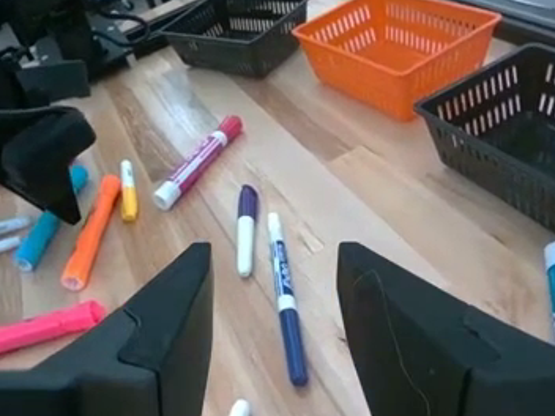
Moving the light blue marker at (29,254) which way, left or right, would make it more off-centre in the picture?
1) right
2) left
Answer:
2
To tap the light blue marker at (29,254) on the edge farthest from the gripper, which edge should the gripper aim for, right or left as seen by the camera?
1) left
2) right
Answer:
1
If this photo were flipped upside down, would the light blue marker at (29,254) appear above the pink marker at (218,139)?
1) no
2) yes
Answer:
2
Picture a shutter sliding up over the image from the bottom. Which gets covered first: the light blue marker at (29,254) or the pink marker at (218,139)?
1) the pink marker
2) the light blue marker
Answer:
2
